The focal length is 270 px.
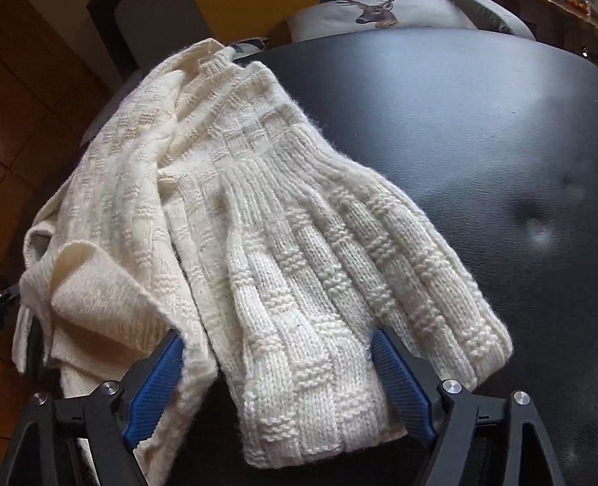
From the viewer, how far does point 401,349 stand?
3.47 inches

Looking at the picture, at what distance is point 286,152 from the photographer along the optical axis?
0.532 ft

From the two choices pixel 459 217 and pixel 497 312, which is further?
pixel 459 217

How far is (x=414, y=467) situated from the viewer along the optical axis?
0.266 feet

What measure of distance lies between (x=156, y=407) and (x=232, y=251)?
82mm

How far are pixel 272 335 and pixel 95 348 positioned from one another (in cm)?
11.8

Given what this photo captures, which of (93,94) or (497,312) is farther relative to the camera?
(93,94)

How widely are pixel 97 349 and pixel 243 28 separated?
91.4 cm

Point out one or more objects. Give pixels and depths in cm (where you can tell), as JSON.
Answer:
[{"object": "black round table", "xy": [508, 143]}, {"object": "deer-print cushion", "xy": [375, 14]}, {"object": "cream knitted sweater", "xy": [268, 227], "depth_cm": 14.0}]

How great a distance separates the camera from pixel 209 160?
185 mm

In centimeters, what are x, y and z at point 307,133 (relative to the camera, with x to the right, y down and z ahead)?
(0.6, -6.9, 16.3)

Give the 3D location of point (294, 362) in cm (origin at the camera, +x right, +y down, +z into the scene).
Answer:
(-0.1, 4.4, 9.5)

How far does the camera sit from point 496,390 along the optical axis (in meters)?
0.086

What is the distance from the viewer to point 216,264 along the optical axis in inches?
5.54

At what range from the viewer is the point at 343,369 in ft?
0.312

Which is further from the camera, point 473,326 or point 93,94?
point 93,94

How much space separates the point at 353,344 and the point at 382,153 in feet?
0.405

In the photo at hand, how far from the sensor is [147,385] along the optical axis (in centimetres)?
6.8
